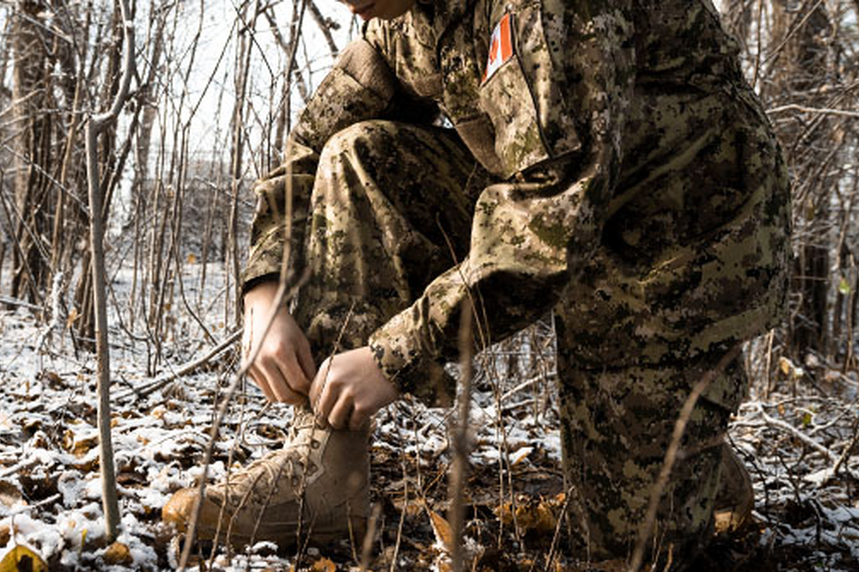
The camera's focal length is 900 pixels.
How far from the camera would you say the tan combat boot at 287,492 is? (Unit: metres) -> 1.33 m
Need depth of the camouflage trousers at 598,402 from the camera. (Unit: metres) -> 1.43 m
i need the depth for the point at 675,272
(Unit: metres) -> 1.36 m
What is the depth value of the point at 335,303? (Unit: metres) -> 1.37 m
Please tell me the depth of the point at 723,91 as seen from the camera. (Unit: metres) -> 1.37 m
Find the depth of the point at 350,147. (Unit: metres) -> 1.41 m
